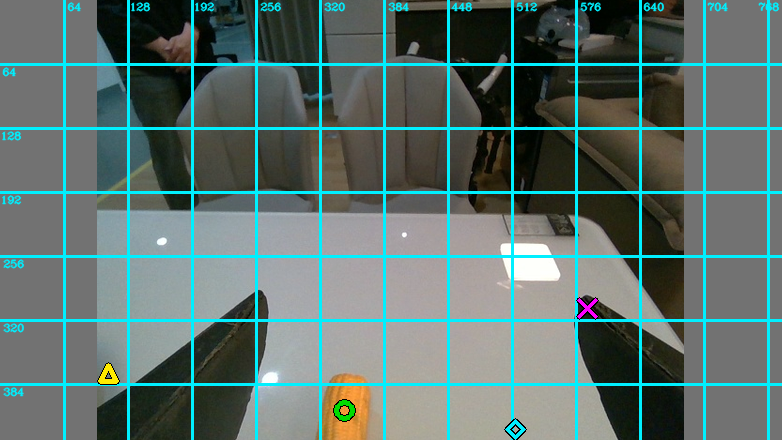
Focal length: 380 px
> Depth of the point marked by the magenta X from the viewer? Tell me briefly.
Roughly 9.5 centimeters from the viewpoint.
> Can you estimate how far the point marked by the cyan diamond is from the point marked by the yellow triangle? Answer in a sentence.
It's about 50.8 centimeters.
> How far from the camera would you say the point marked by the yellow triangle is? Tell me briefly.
47.6 centimeters.
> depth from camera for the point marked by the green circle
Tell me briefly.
About 36.0 centimeters from the camera.
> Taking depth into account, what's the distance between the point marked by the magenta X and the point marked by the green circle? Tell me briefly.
About 32.6 centimeters apart.
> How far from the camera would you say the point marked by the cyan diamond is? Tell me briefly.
Approximately 41.1 centimeters.
